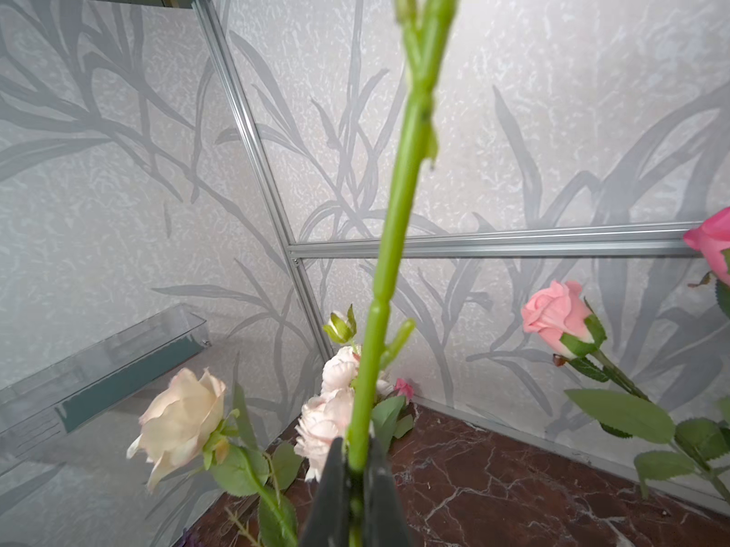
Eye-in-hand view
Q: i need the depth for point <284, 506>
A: ~26.3cm
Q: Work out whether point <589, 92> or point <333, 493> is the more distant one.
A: point <589, 92>
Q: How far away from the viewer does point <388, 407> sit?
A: ~26.6cm
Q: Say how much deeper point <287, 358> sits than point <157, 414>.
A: ~65.0cm
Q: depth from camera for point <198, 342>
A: ~59.5cm
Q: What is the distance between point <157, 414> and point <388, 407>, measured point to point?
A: ~18.6cm
